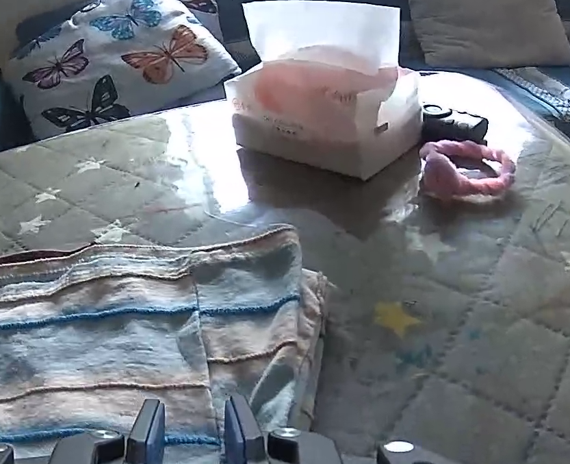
What's the z-distance of the tissue box near <323, 116> from the camera (centimeters)? No need to be exact. 33 cm
What's the z-distance of pixel <254, 262> from the camera (centimeters)? No need to be exact. 23 cm
What's the z-distance of pixel <477, 30> from the camera (centimeters)? No need to be exact. 159 cm
What's the z-distance of pixel <44, 83> from the camera (centimeters)? No need to be exact. 135 cm
What's the z-distance of pixel <282, 371> from the camera (centimeters)? No need to be exact. 17 cm
What's the z-distance of pixel <423, 313> from the camera (centimeters)? No need to be exact. 23 cm
How far does the camera sit from pixel <253, 204> (centimeters)? No need to be exact. 33 cm
